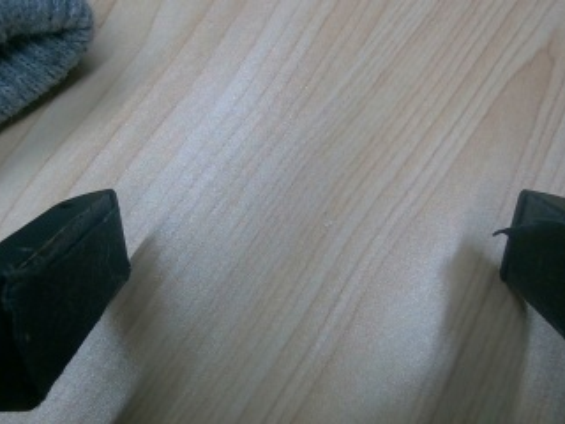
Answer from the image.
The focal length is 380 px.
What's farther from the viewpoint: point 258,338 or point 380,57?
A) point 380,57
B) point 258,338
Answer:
A)
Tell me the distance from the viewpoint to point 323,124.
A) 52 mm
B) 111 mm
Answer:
B)
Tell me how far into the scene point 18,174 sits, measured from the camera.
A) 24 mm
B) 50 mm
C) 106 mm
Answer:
C)
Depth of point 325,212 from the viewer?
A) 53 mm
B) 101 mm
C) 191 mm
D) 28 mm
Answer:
B)
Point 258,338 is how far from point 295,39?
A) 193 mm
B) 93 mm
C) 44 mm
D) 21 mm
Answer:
B)
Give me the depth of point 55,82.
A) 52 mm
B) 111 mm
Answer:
B)
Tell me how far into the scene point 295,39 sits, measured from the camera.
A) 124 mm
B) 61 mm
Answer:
A)
